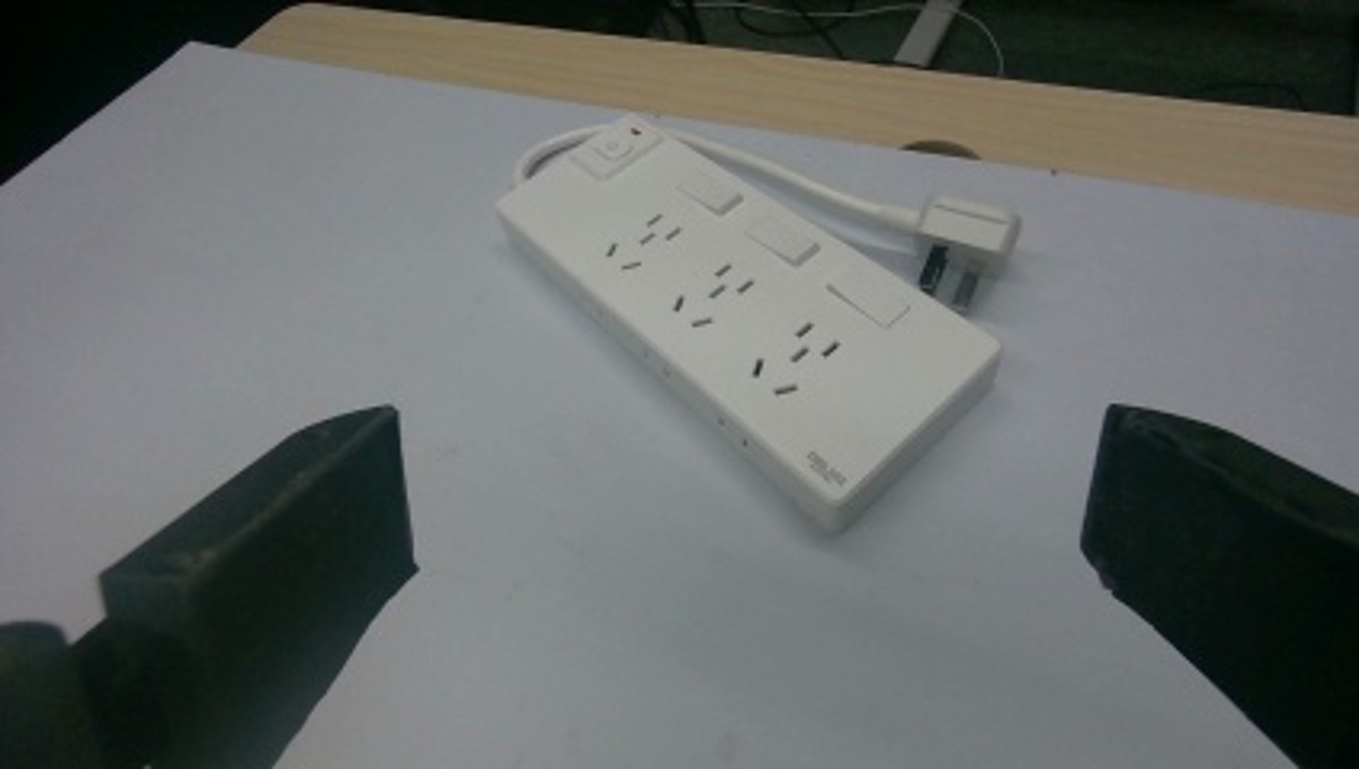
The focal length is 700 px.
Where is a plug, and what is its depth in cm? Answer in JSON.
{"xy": [969, 232], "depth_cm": 25.5}
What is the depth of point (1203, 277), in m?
0.263
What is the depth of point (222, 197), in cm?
40.9
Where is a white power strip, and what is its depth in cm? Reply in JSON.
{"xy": [812, 357], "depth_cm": 24.6}
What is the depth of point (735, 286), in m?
0.269
